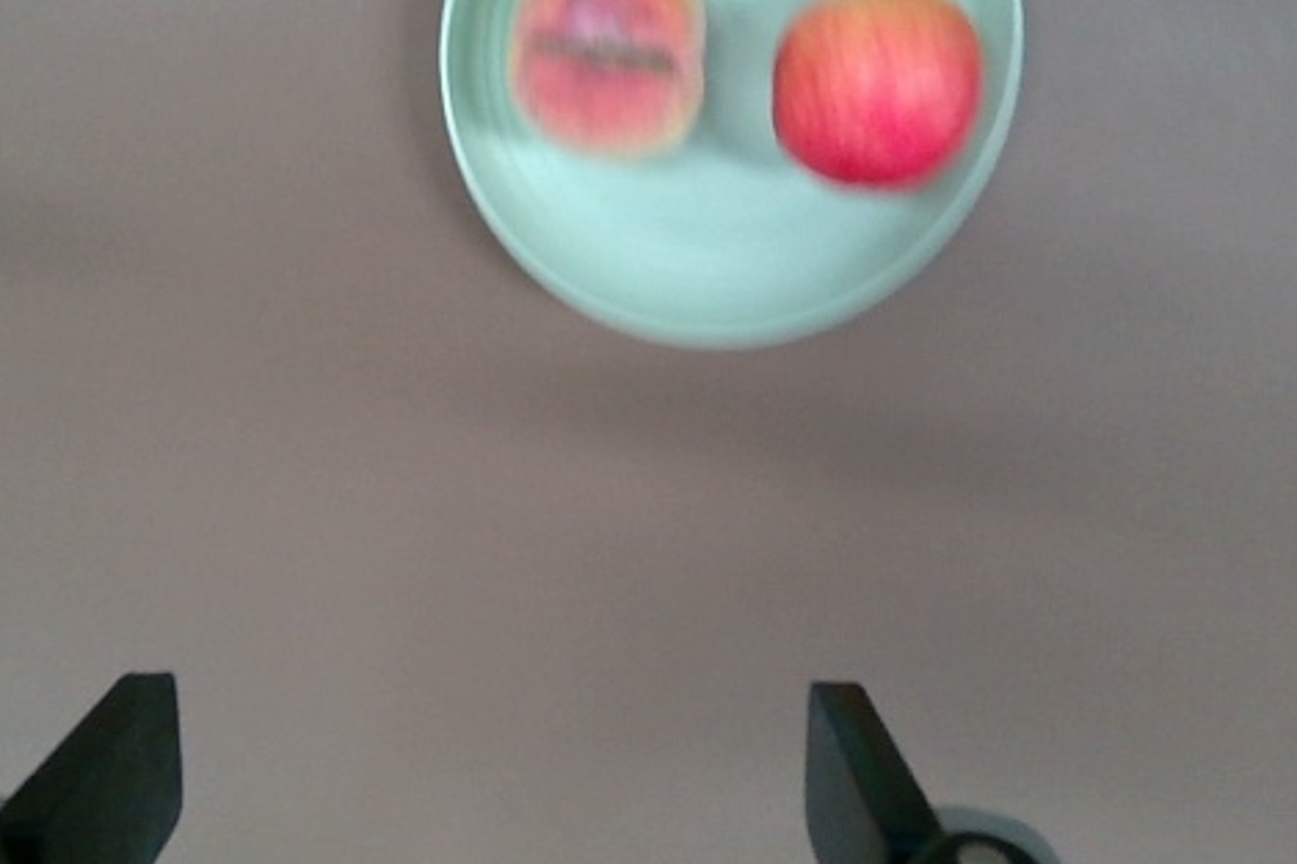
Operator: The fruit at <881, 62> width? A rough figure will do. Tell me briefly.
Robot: Just about 8 centimeters.
